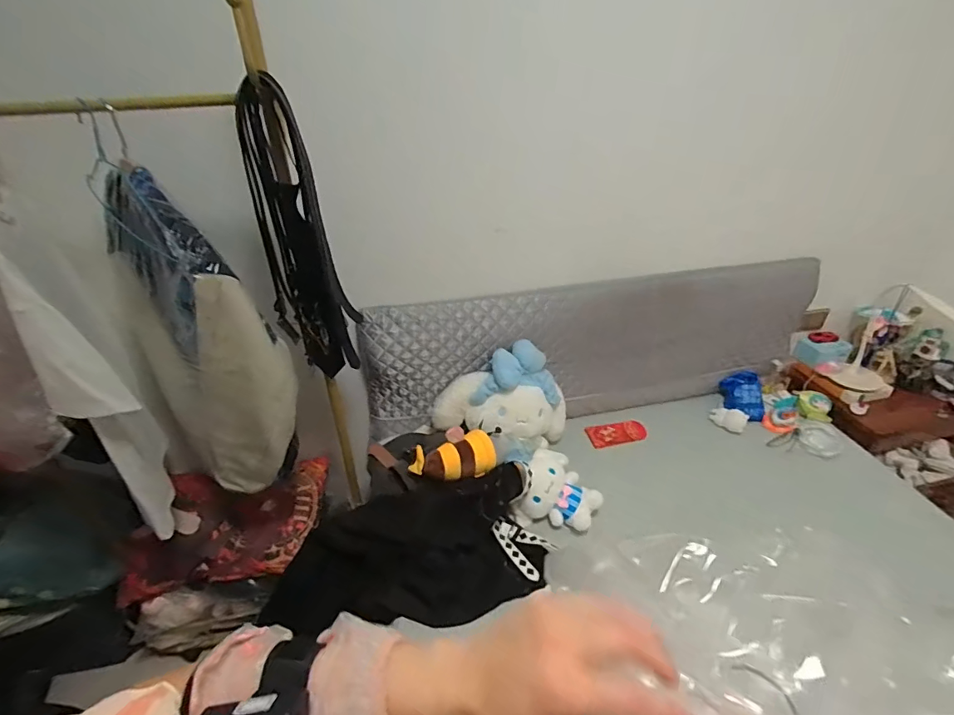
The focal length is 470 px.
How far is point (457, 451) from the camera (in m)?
1.173
